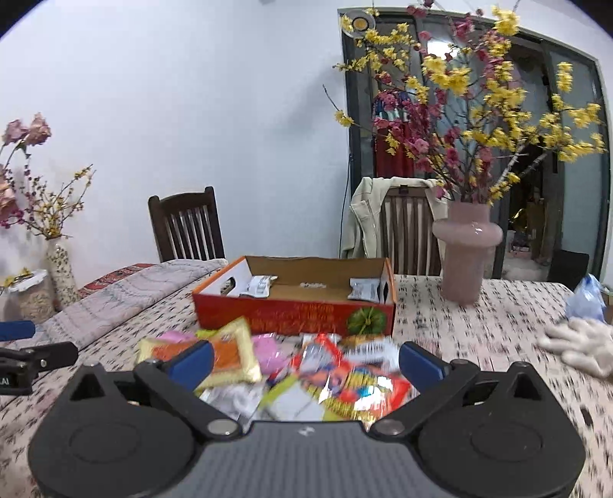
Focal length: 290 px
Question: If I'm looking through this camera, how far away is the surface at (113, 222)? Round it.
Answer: 30 inches

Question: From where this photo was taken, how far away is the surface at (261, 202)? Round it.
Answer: 71 inches

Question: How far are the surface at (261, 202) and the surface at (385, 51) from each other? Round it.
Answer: 58 inches

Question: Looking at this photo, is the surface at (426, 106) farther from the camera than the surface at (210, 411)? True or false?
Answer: true

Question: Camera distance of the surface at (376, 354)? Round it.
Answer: 12 inches

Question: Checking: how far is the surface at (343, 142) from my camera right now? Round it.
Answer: 68 inches

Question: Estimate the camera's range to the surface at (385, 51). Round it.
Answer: 17 inches

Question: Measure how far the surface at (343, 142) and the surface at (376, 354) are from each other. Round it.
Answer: 68 inches

